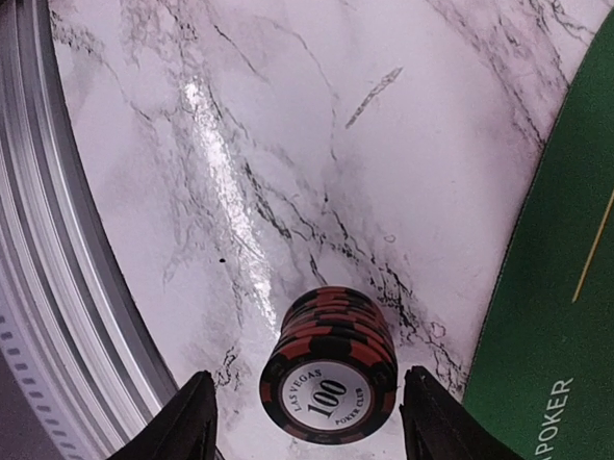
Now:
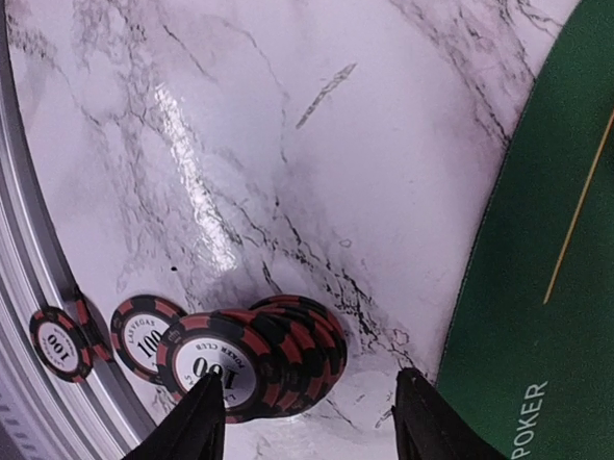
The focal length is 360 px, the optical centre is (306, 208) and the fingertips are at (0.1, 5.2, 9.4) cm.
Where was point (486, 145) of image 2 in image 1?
[523, 148]
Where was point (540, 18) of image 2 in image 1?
[574, 26]
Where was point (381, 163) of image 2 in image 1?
[425, 163]
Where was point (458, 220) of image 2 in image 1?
[495, 219]
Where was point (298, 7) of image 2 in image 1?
[346, 12]
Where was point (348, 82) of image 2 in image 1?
[394, 85]
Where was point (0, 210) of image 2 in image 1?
[43, 200]
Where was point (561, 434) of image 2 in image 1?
[584, 430]
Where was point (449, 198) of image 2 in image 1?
[487, 198]
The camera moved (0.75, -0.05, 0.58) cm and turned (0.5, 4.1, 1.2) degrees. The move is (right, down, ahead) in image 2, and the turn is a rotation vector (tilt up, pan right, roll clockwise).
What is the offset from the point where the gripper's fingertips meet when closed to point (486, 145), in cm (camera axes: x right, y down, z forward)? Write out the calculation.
Same point in image 1: (523, 148)
Lens distortion: too large to triangulate
Depth ≈ 11.1 cm
Right of the camera ≈ 6.1 cm
Down from the camera ≈ -2.2 cm
Offset = (right, down, depth) - fingertips = (6.1, -2.2, 11.1) - (0.1, 5.2, 9.4) = (6.0, -7.4, 1.7) cm
Between the fingers? no
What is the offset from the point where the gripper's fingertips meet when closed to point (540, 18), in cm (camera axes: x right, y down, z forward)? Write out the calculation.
Same point in image 1: (574, 26)
Lens distortion: too large to triangulate
Depth ≈ 10.3 cm
Right of the camera ≈ 8.9 cm
Down from the camera ≈ -7.2 cm
Offset = (right, down, depth) - fingertips = (8.9, -7.2, 10.3) - (0.1, 5.2, 9.4) = (8.8, -12.4, 0.9) cm
Between the fingers? no
